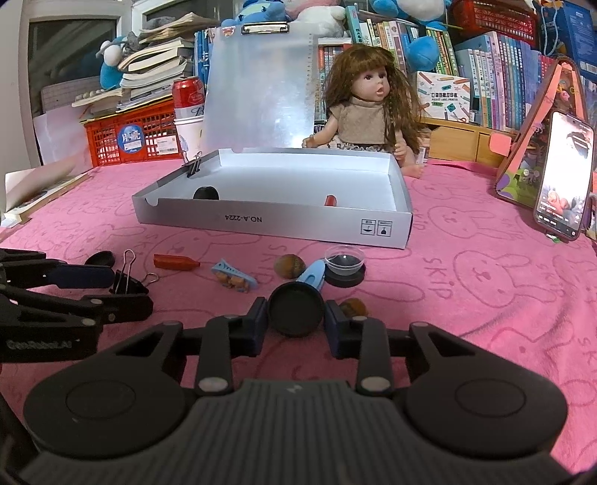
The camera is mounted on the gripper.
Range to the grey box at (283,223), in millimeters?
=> It's about 251 mm away.
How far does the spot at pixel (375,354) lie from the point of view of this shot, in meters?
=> Close to 0.070 m.
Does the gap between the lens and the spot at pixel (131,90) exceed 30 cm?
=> Yes
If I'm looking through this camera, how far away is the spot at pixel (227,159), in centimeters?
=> It's about 47.2 cm away.
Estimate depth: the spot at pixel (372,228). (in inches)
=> Depth: 9.1 in.
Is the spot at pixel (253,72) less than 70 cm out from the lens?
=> Yes
